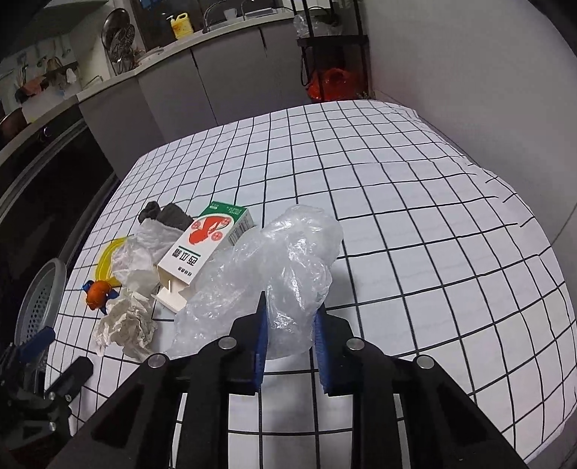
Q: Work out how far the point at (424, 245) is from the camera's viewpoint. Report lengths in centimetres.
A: 19.1 cm.
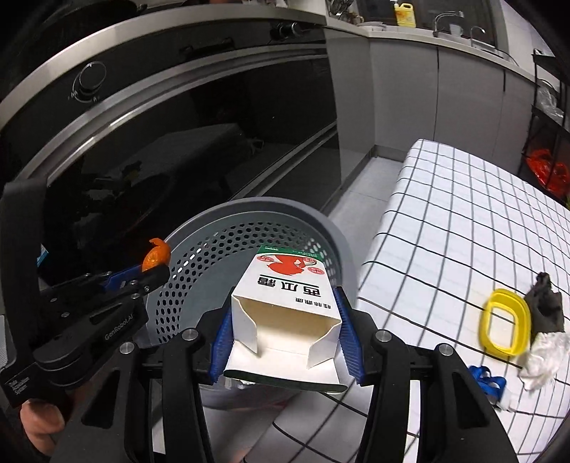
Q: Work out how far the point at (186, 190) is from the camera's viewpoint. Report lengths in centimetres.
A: 35.9 cm.
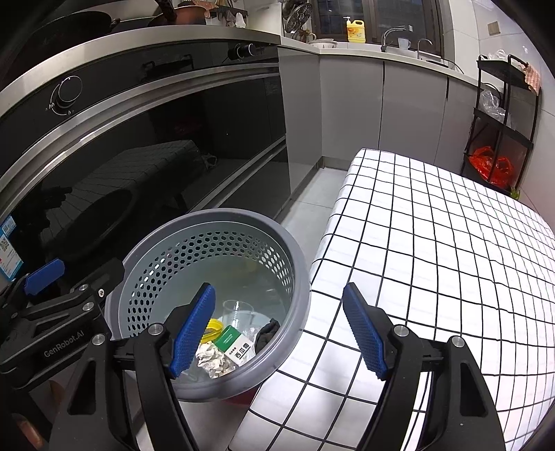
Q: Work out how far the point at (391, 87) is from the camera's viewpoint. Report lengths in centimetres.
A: 79.5 cm.
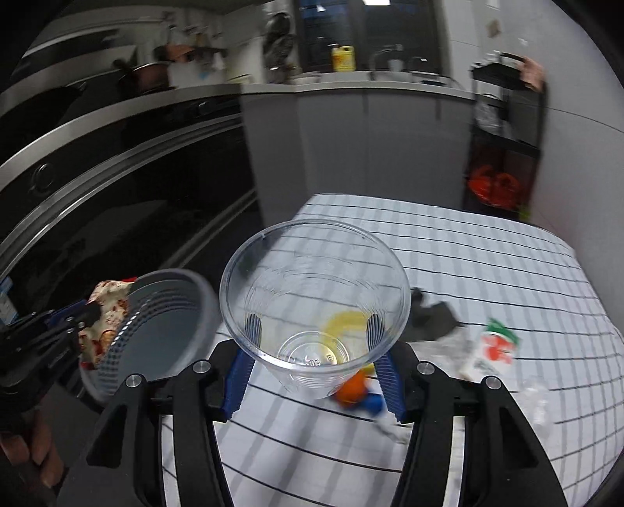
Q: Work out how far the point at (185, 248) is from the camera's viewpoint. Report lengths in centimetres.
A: 59.6 cm.
